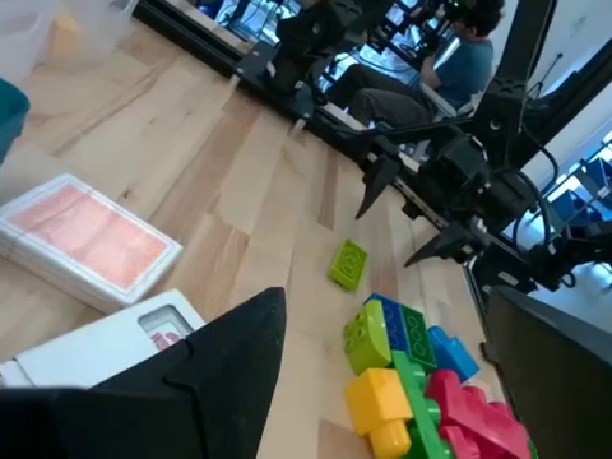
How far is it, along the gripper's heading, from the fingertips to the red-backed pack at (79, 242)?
132 millimeters
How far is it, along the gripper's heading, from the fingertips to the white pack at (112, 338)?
90 millimeters
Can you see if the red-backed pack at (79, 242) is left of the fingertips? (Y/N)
Y
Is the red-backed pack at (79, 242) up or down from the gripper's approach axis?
down
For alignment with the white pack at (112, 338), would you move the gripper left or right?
left
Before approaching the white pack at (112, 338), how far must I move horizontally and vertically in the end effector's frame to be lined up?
left by 140 millimeters, then down by 72 millimeters
